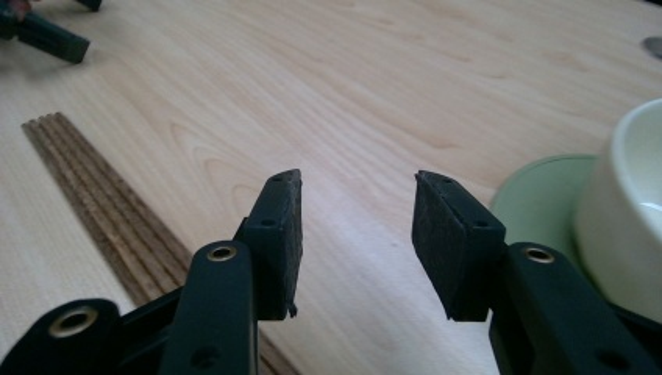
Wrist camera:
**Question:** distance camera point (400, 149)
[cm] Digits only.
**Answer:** 22.9

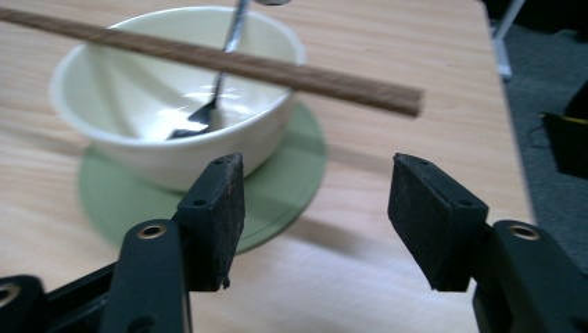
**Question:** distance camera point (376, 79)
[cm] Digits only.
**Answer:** 26.3

